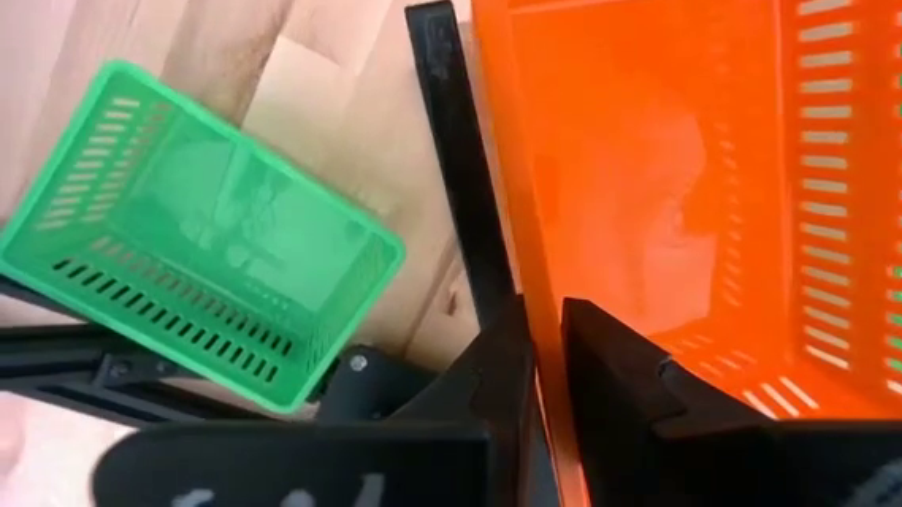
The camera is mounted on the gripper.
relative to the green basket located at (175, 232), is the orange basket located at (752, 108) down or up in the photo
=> up
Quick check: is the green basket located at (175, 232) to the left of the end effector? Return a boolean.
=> true
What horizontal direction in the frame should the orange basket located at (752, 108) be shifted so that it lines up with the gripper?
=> left
